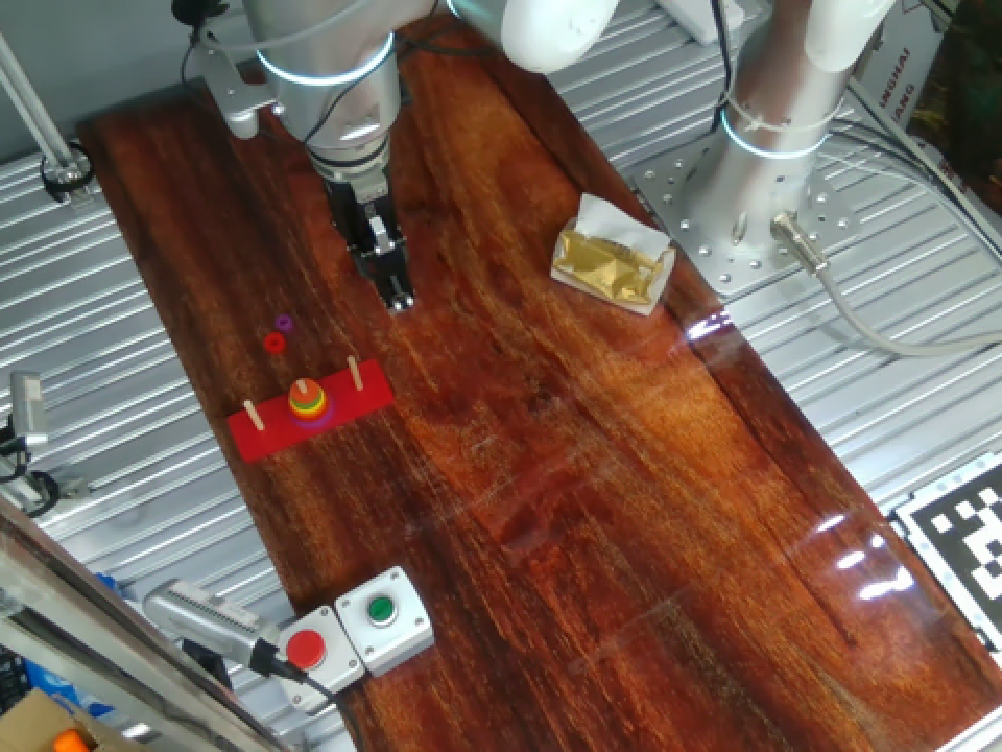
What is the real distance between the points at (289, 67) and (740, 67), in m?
0.54
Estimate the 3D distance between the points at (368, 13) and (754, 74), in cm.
50.0
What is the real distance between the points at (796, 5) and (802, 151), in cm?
21.1
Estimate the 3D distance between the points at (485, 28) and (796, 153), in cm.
54.6
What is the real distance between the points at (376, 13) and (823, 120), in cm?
57.8
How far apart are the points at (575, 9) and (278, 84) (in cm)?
22.6
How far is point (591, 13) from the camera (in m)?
0.64
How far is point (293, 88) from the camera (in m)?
0.70
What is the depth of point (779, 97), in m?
1.01
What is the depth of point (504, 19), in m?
0.63
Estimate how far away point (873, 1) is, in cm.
90.4
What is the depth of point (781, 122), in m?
1.04
